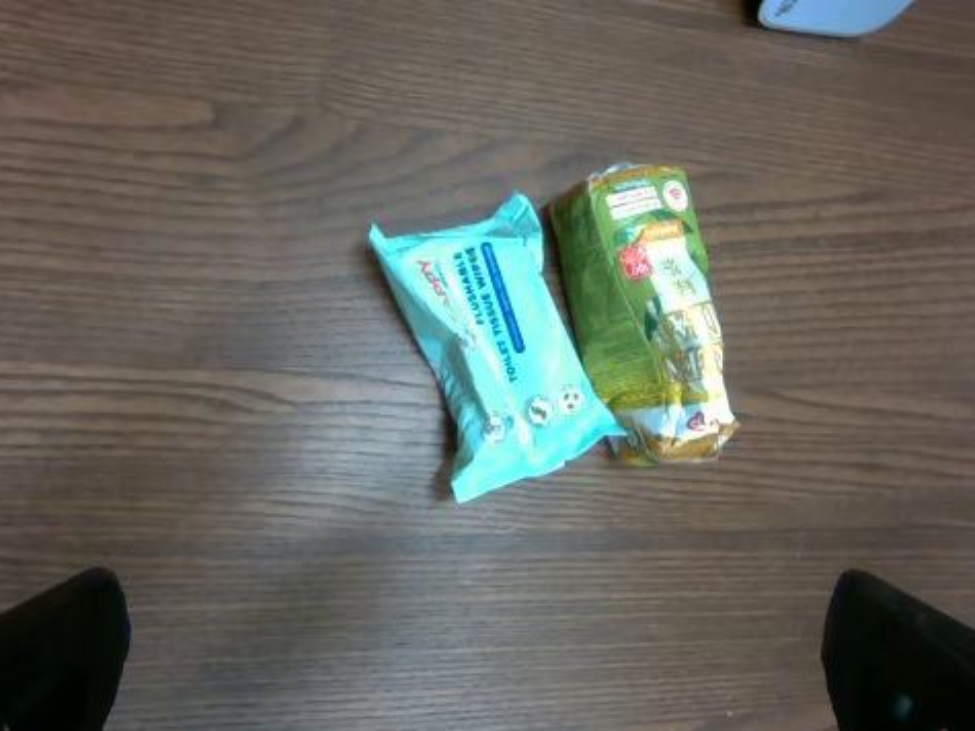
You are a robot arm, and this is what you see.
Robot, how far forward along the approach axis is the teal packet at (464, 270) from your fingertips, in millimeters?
205 mm

